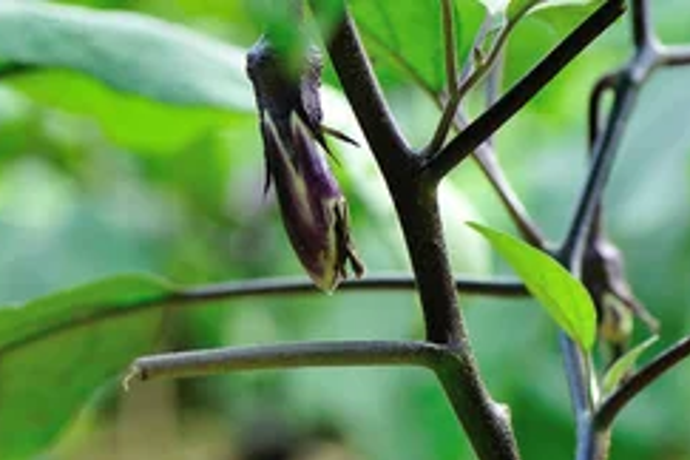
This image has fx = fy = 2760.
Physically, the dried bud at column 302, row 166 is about 3.0 inches in length.
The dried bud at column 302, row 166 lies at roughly 32.4 inches from the camera.
